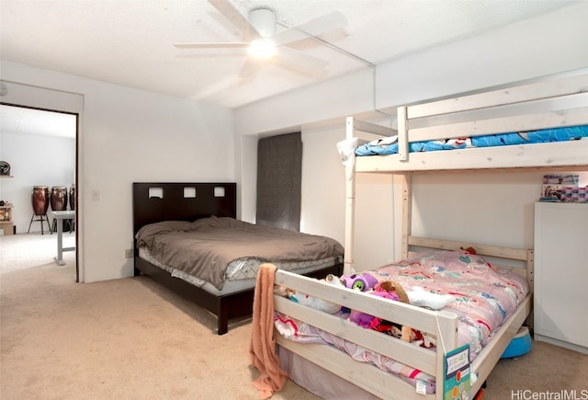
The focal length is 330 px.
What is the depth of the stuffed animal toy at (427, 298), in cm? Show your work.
Endpoints: (405, 290), (452, 302)
Real size ≈ 24.9 cm
Size in pixels = √((452 − 405)² + (302 − 290)²) = 49 px
Distance = focal length × real size / size in pixels = 330 × 24.9 / 49 = 167.7 cm
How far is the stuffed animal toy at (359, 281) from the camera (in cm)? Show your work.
Endpoints: (343, 284), (377, 280)
Real size ≈ 19.8 cm
Size in pixels = √((377 − 343)² + (284 − 280)²) = 34 px
Distance = focal length × real size / size in pixels = 330 × 19.8 / 34 = 192.2 cm
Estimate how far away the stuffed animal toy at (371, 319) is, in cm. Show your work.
Endpoints: (382, 290), (362, 327)
Real size ≈ 20.1 cm
Size in pixels = √((382 − 362)² + (327 − 290)²) = 42 px
Distance = focal length × real size / size in pixels = 330 × 20.1 / 42 = 157.9 cm
